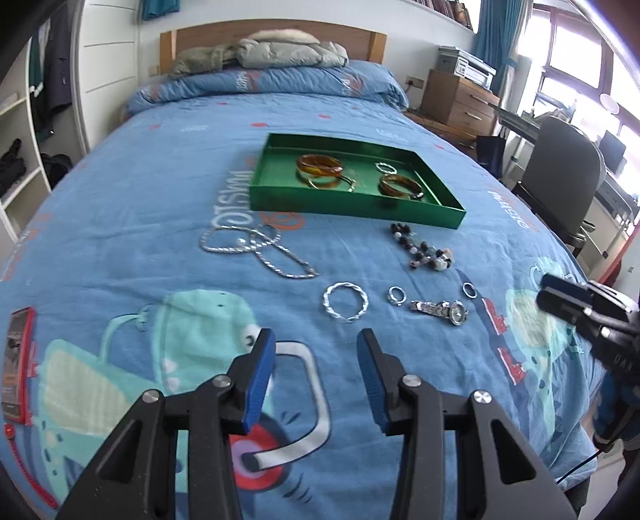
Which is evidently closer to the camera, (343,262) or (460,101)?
(343,262)

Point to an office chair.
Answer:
(560,168)

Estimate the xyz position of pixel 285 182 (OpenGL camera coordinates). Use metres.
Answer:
(-0.045, 0.125, -0.337)

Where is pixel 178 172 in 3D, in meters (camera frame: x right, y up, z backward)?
(-0.234, 0.164, -0.344)

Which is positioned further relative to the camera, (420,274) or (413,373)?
(420,274)

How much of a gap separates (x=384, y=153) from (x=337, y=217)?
25.0 cm

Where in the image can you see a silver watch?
(440, 309)

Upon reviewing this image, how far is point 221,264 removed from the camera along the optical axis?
0.23 meters

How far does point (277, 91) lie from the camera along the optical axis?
37.92 inches

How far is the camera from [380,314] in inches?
8.46

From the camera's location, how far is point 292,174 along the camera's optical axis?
35.7cm

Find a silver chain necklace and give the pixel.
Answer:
(256, 248)

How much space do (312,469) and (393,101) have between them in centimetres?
156.3

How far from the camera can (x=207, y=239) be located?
0.25 metres

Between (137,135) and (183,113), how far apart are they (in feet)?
0.75

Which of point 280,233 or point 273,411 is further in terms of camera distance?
point 280,233

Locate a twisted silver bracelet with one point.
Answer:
(345, 301)

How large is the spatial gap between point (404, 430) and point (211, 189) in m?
0.35

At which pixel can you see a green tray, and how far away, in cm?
[352,208], 29.2 cm

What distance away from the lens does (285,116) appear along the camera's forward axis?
0.62m

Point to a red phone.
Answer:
(15, 360)

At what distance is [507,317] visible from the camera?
0.23 meters

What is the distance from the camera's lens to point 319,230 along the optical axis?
0.901 feet
